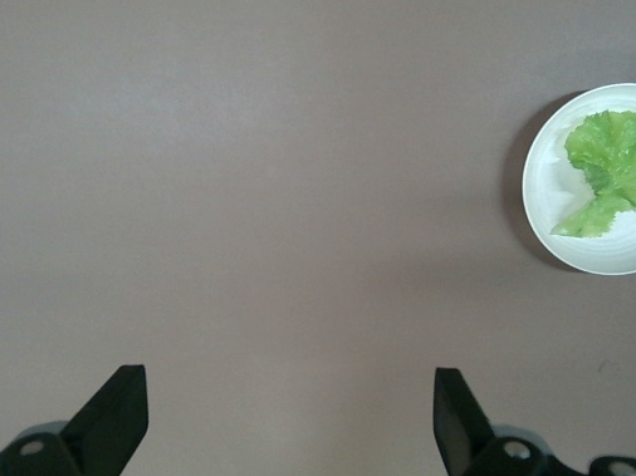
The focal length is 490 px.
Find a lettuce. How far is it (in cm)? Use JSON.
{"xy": [622, 161], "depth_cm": 57.4}
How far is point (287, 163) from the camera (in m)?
0.605
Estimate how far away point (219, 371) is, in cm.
64.7
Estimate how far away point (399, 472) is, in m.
0.659
